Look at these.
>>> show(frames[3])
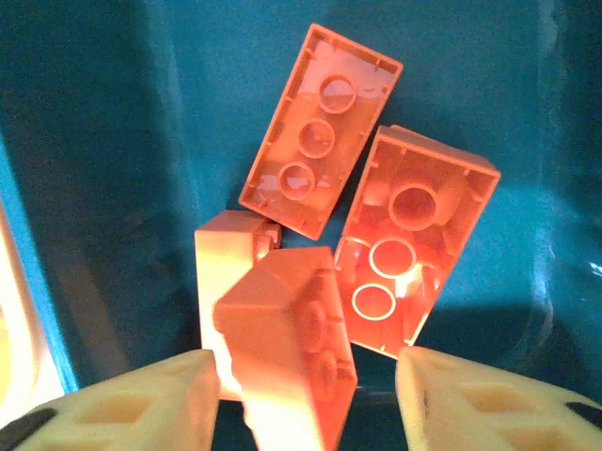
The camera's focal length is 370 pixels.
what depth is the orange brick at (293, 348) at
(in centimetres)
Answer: 7.4
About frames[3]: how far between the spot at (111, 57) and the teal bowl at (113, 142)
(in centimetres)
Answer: 2.8
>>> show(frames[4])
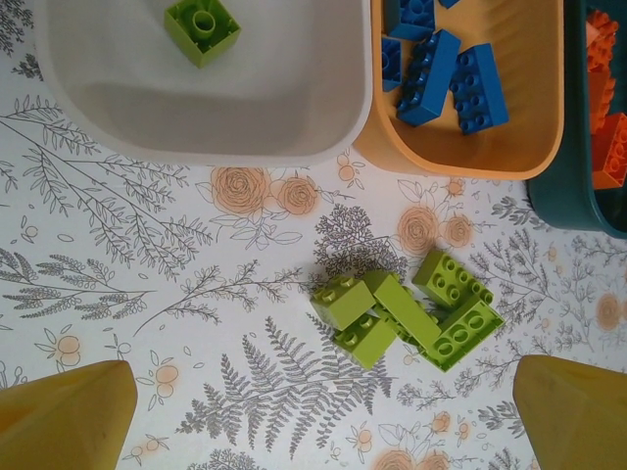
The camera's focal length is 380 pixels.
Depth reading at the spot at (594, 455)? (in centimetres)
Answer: 6.8
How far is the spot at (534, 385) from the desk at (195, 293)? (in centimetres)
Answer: 20.4
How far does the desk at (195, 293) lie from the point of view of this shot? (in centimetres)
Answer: 24.5
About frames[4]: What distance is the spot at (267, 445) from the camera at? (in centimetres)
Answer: 26.1
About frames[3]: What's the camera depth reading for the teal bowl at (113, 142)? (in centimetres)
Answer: 11.8
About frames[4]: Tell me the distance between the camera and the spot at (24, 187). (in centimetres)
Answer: 21.1
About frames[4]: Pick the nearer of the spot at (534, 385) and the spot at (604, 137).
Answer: spot at (534, 385)
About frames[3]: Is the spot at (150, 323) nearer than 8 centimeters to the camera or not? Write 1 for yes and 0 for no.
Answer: 0
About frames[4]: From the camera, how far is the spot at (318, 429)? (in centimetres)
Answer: 27.6
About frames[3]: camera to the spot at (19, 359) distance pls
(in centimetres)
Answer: 10.0
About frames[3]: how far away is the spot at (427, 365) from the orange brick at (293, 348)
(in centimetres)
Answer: 2.9
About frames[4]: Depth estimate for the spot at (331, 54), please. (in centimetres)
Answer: 25.0
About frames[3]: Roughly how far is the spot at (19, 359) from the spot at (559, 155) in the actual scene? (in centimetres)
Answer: 17.5
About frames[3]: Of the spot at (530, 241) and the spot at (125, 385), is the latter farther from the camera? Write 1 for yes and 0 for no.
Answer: 0
